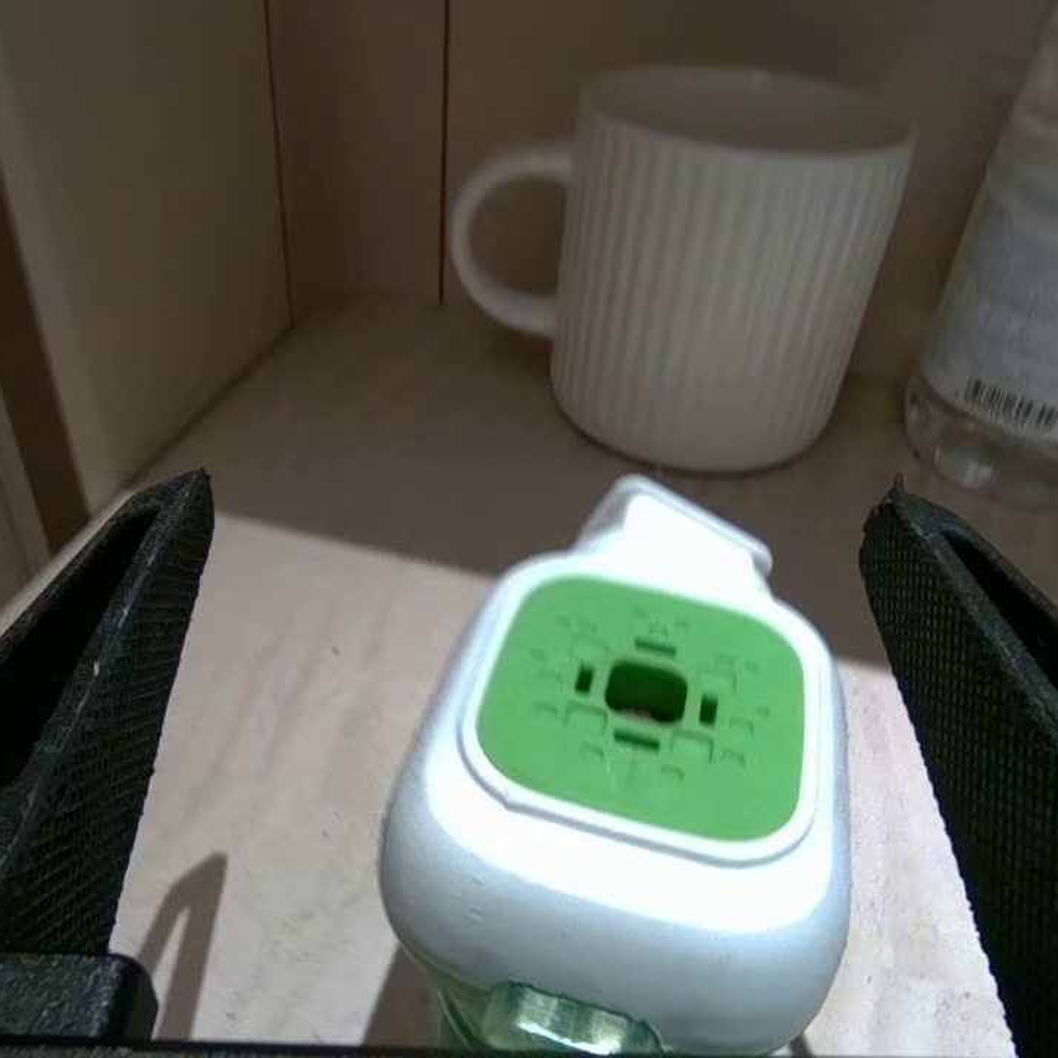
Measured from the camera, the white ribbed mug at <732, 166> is 224 millimeters away.
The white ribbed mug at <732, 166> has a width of 116 millimeters.
